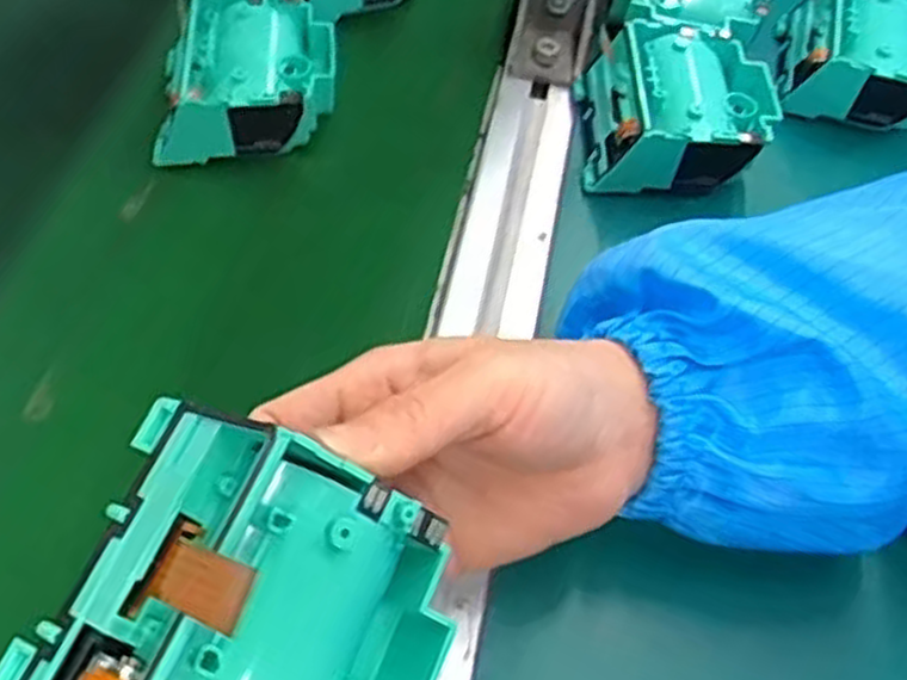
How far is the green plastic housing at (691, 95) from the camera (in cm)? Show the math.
Edge pixels: (576, 103), (779, 103)
Physical size ≈ 9.3 cm
Size in the image = 779 - 576 = 203 px
Focal length ≈ 930 px
Depth = focal length × physical size / size in the image = 930 × 9.3 / 203 = 42.6 cm
